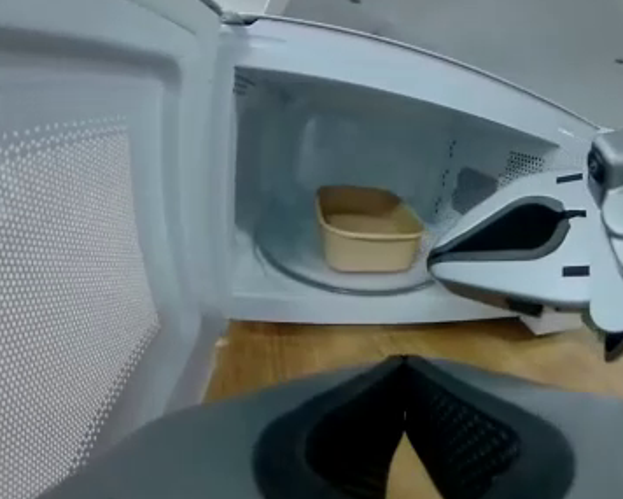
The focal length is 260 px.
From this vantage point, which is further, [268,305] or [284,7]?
[284,7]

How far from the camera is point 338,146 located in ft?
1.414

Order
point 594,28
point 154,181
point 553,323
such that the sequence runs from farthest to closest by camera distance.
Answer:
1. point 594,28
2. point 553,323
3. point 154,181

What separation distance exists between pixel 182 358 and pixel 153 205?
0.324ft

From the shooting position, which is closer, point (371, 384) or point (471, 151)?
point (371, 384)

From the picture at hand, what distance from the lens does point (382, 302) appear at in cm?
24.6

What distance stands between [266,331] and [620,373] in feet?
1.404

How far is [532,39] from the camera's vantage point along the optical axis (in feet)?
7.698

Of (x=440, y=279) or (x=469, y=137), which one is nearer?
(x=440, y=279)

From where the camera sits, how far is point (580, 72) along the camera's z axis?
2.351m

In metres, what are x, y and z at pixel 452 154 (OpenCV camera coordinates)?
(0.228, -0.159, 0.376)

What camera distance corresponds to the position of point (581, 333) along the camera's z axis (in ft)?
0.755

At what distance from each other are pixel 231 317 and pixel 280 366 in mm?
64

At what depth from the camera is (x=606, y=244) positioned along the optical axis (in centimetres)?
6.7

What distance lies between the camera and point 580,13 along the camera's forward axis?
4.456 ft

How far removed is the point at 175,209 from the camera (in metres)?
0.155

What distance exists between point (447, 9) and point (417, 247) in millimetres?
4555

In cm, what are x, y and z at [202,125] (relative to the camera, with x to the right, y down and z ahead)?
(-6.9, -7.2, 15.3)

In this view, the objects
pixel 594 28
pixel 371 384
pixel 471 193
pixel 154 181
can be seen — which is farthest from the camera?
pixel 594 28

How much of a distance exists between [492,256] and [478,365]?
0.530 ft

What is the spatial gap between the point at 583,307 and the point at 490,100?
0.163m

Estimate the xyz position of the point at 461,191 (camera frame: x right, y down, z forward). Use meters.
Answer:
(0.220, -0.086, 0.342)

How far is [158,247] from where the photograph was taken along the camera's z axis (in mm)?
148
